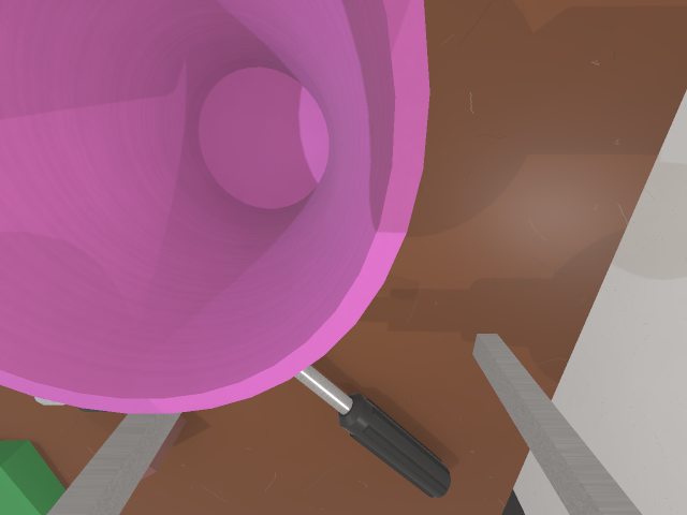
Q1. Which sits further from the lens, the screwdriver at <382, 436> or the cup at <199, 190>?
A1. Probably the screwdriver.

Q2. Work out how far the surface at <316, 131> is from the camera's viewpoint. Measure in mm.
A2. Approximately 94 millimetres.

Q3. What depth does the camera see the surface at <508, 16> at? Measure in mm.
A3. Its depth is about 84 millimetres.

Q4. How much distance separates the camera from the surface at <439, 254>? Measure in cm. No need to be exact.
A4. 11 centimetres or so.

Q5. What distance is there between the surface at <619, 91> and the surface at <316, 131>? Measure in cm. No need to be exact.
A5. I'd say 10 centimetres.

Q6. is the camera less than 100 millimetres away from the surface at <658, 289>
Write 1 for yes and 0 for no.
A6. 0

